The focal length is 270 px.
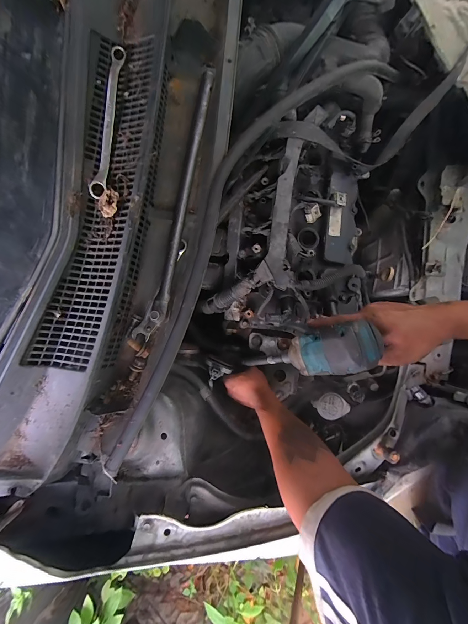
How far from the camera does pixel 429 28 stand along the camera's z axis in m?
0.445

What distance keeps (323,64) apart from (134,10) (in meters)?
0.292

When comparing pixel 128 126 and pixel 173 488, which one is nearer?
pixel 128 126

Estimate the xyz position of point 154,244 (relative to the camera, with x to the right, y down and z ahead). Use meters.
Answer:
(-0.113, -0.096, 0.382)

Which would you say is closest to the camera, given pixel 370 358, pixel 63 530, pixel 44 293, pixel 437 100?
pixel 370 358

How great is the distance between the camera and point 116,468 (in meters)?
0.345

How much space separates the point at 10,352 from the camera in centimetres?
32.0

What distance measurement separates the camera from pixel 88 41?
0.330 meters

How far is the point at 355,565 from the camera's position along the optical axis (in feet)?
0.677

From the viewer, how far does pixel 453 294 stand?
559mm

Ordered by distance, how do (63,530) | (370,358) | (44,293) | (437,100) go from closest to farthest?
1. (370,358)
2. (44,293)
3. (63,530)
4. (437,100)

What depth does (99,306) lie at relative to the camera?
33.4 cm

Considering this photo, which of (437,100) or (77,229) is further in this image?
(437,100)

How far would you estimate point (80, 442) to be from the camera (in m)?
0.359

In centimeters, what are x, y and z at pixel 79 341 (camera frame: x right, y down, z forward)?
(-19.4, 3.7, 33.7)

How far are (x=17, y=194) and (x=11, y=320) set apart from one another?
0.147 meters

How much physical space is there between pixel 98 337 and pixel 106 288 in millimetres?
61

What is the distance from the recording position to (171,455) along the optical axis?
0.436 metres

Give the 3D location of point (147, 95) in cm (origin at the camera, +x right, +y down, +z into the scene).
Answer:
(-10.8, -27.0, 33.5)

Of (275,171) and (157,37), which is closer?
(157,37)

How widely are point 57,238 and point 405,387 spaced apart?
64.9cm

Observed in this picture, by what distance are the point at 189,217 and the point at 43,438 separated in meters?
0.337

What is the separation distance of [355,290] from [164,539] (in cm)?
51.3
